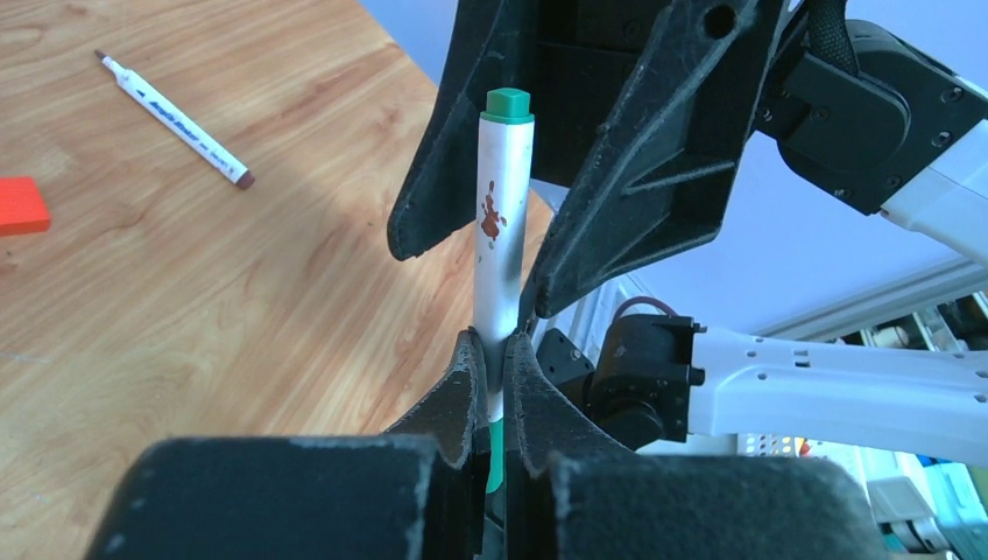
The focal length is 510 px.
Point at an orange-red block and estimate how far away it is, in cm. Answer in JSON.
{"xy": [26, 218], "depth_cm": 23.7}
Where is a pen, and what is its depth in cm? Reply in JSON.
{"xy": [132, 82], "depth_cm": 30.5}
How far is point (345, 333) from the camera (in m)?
0.34
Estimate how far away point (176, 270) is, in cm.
28.6
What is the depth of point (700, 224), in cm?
16.1
